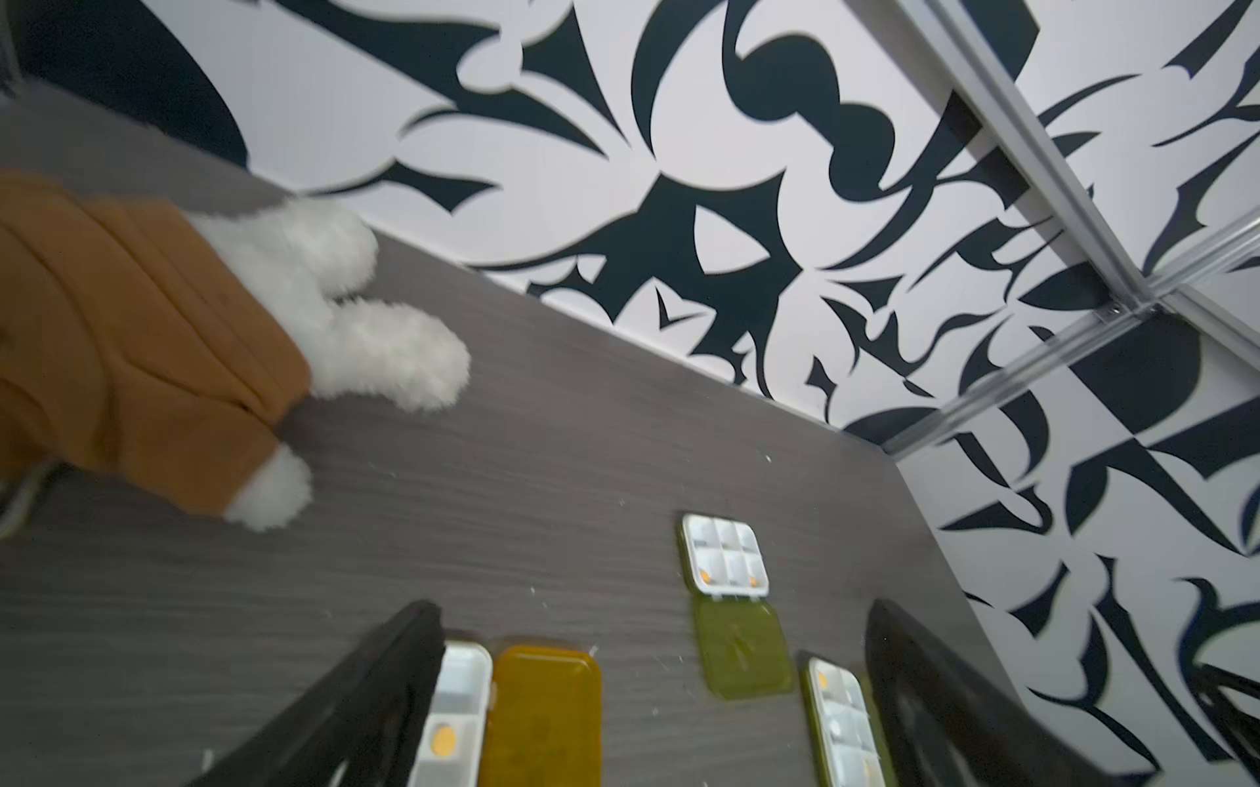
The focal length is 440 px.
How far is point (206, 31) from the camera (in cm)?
34.1
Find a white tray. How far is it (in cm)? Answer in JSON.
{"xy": [724, 553], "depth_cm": 42.0}
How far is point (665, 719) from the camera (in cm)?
31.1
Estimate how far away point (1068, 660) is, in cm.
62.5
